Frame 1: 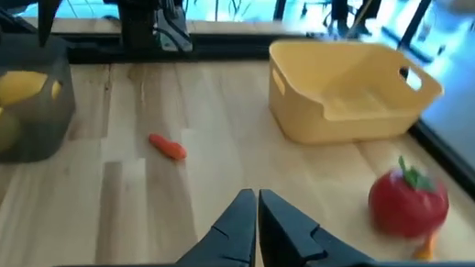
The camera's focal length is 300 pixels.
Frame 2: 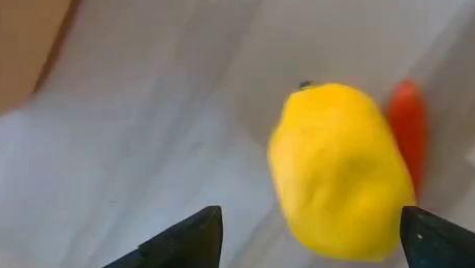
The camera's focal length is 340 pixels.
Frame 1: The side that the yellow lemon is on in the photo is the left.
